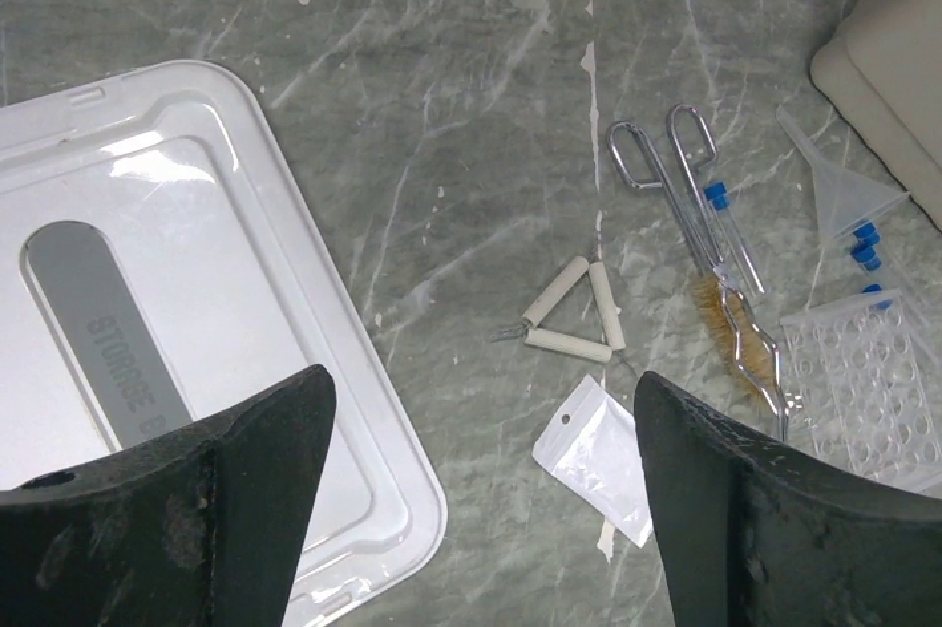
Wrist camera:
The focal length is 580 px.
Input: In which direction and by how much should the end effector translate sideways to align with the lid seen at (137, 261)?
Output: 6.8 in left
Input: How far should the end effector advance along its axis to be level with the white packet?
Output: 2.8 in
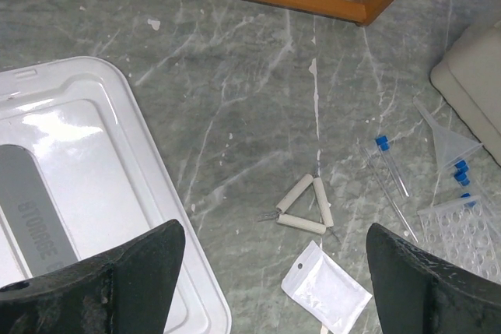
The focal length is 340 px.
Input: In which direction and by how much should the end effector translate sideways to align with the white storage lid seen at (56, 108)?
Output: 7.6 in left
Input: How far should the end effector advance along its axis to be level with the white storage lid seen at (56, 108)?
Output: 5.8 in
